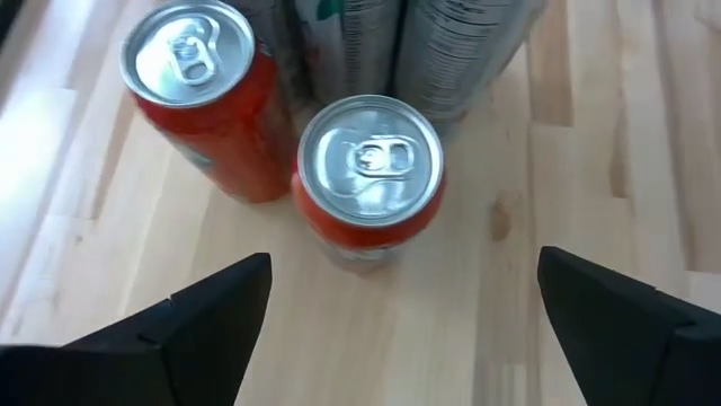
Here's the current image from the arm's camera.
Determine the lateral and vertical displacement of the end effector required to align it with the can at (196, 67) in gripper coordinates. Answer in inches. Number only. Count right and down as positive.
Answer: -3.1, -2.3
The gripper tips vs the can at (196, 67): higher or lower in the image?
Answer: lower
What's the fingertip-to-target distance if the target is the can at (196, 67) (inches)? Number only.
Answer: 4.6
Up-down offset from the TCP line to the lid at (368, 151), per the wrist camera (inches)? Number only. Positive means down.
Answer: -1.1
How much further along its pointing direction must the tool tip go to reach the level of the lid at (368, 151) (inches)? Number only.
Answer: 1.7
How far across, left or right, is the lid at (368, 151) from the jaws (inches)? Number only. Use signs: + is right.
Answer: -0.3
